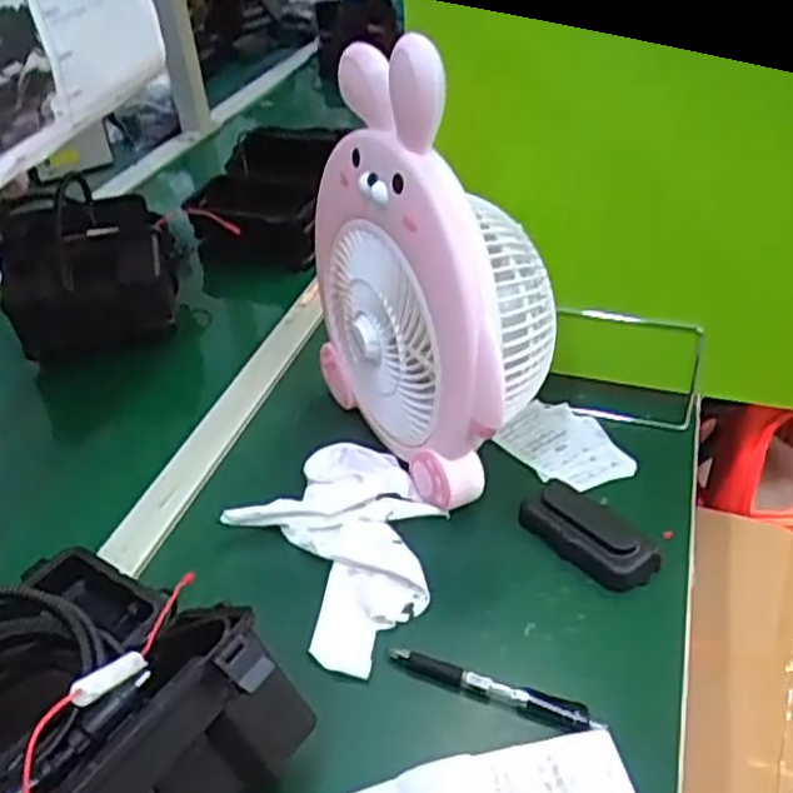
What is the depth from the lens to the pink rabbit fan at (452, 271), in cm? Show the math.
Edges: (424, 34), (441, 509)
Actual span parallel to the image plane ~ 37.6 cm
Apparent span = sqrt((441 - 424)**2 + (509 - 34)**2) = 475 px
Focal length ~ 840 px
Depth = focal length * actual span / apparent span = 840 * 37.6 / 475 = 66.5 cm
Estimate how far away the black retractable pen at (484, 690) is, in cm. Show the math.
Edges: (391, 659), (606, 728)
Actual span parallel to the image plane ~ 14.5 cm
Apparent span = sqrt((606 - 391)**2 + (728 - 659)**2) = 226 px
Depth = focal length * actual span / apparent span = 840 * 14.5 / 226 = 53.9 cm
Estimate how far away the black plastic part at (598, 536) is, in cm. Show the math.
Edges: (530, 496), (649, 580)
Actual span parallel to the image plane ~ 10.9 cm
Apparent span = sqrt((649 - 530)**2 + (580 - 496)**2) = 146 px
Depth = focal length * actual span / apparent span = 840 * 10.9 / 146 = 62.7 cm
